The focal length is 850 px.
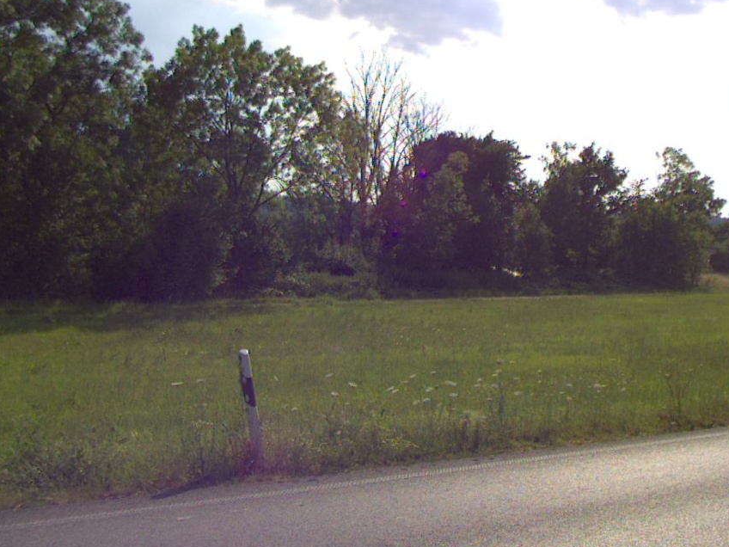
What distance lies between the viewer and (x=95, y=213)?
4297cm

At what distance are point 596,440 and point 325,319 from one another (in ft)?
64.3

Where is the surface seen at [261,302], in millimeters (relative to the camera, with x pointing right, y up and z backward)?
(-4254, -1157, -35116)

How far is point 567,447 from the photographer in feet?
26.7

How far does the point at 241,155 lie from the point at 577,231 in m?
46.6

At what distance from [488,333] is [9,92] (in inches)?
813

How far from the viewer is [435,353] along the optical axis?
66.2 feet

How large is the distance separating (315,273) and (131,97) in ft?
44.0

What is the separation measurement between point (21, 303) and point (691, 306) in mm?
33546

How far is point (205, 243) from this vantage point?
4026 centimetres

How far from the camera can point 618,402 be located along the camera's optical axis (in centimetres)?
1106

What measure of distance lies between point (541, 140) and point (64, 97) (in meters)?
46.2

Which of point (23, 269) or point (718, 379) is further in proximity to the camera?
point (23, 269)

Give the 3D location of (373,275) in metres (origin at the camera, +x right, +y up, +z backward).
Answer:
(0.53, -0.15, -51.62)

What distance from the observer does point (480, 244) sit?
61858 millimetres

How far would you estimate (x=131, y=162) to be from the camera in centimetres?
4633

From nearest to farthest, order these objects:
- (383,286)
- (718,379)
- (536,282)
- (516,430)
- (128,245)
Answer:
(516,430), (718,379), (128,245), (383,286), (536,282)

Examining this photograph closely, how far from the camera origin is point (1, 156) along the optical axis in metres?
35.5

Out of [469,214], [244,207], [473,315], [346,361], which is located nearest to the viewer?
[346,361]

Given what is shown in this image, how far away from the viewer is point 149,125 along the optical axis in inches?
1882

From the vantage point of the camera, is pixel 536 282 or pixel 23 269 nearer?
pixel 23 269

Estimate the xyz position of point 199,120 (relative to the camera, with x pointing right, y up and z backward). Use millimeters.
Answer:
(-9199, 8162, -47162)

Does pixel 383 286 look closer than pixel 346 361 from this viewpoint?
No
